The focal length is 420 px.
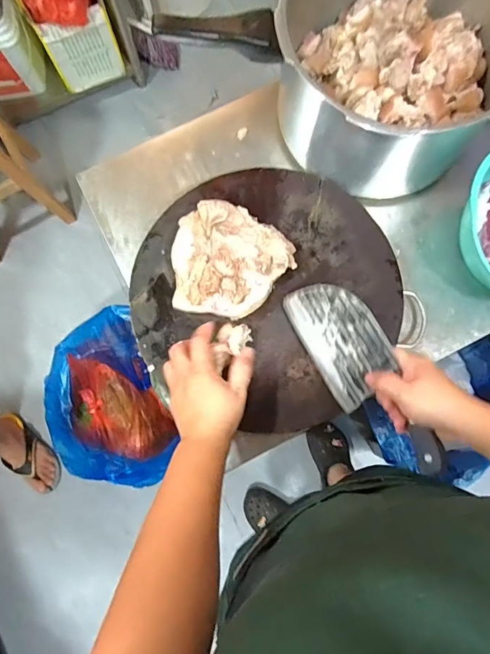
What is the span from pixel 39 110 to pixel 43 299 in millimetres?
646

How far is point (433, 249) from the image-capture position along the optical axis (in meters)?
0.594

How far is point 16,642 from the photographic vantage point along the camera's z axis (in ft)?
3.728

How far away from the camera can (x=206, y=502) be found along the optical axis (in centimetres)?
38.3

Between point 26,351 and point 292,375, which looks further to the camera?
point 26,351

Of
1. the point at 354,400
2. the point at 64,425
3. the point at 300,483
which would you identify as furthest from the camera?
the point at 300,483

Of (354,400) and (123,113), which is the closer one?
(354,400)

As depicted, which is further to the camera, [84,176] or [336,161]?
[84,176]

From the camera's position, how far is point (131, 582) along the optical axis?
1.062 ft

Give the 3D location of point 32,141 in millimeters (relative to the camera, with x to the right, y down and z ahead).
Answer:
(-719, -629, 1437)

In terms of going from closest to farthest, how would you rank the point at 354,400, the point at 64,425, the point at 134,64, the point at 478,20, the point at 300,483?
1. the point at 354,400
2. the point at 478,20
3. the point at 64,425
4. the point at 300,483
5. the point at 134,64

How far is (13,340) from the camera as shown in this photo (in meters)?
1.338

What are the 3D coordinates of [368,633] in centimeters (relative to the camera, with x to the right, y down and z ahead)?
(5.6, 13.9, 19.0)

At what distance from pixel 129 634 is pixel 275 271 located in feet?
1.262

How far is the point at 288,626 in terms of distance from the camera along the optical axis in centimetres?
20.7

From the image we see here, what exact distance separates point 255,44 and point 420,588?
54.2 centimetres

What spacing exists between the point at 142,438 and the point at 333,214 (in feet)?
2.481

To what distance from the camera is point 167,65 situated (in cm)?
145.8

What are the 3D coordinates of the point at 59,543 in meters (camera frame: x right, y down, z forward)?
(-0.531, 0.623, 1.200)

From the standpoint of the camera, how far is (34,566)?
3.903 feet

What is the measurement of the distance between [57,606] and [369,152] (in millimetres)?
1354

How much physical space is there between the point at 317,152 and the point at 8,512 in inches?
50.71

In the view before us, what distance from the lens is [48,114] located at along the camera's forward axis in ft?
4.751
